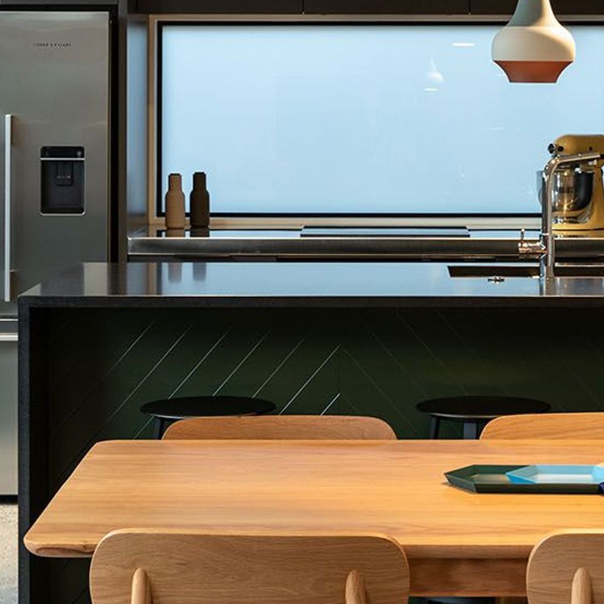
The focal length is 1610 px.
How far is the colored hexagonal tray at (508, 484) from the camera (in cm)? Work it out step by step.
Endpoints: (446, 482), (599, 482)
Actual size ≈ 26.6 cm
Apparent size = 599 - 446 = 153 px
Depth = focal length · actual size / apparent size = 1610 · 26.6 / 153 = 279.9 cm
